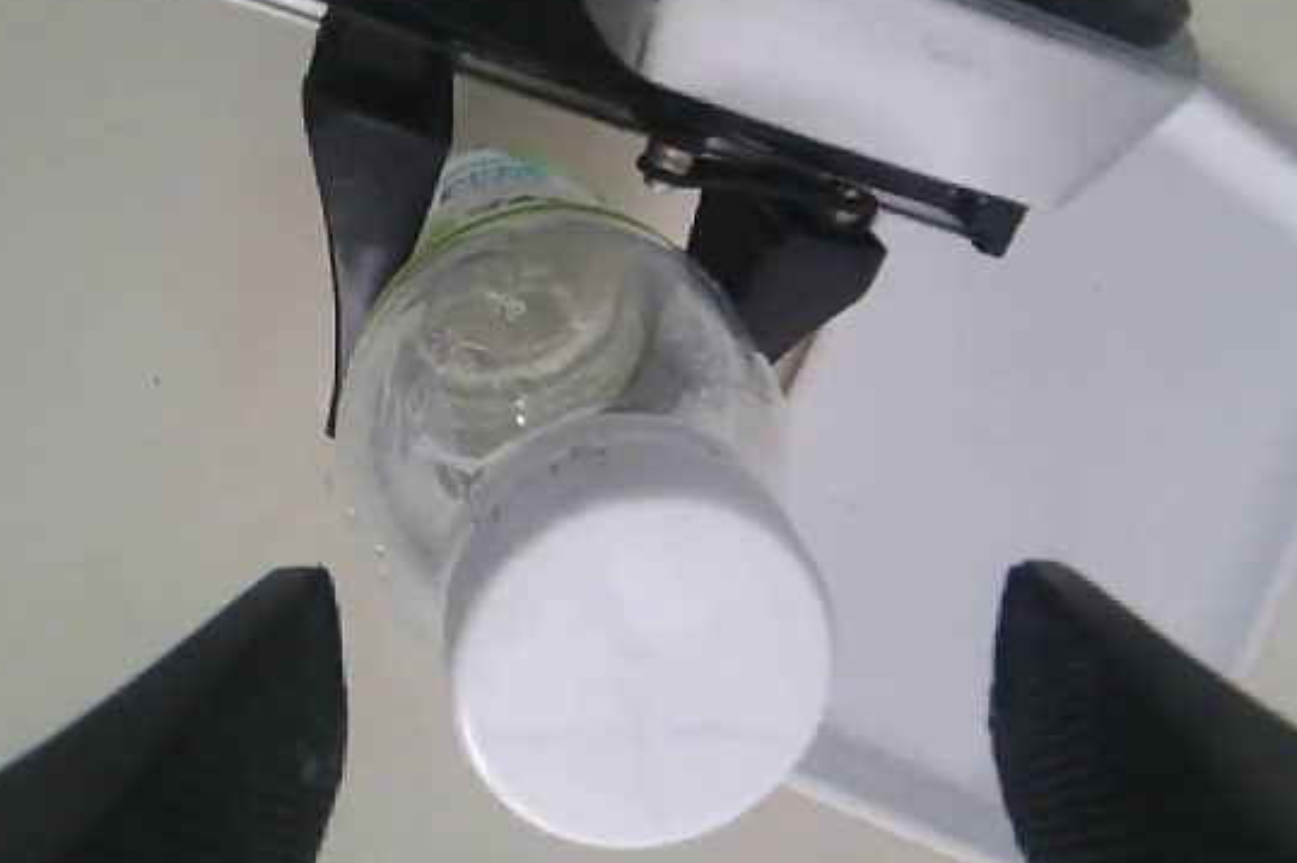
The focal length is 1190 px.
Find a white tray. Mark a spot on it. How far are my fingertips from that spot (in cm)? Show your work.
Where the fingertips would meet: pixel (675, 655), depth ≈ 12.0 cm
White tray: pixel (1127, 398), depth ≈ 41.0 cm
Forward = object depth − fingertip depth = 41.0 − 12.0 = 29.0 cm
Right of the fingertips ≈ 15.9 cm
Down from the fingertips ≈ -0.7 cm
Distance = √(forward² + right² + down²) = √(29.0² + 15.9² + (-0.7)²) = 33.1 cm
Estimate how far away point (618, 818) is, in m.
0.121
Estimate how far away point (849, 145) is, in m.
0.143
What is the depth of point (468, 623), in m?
0.115
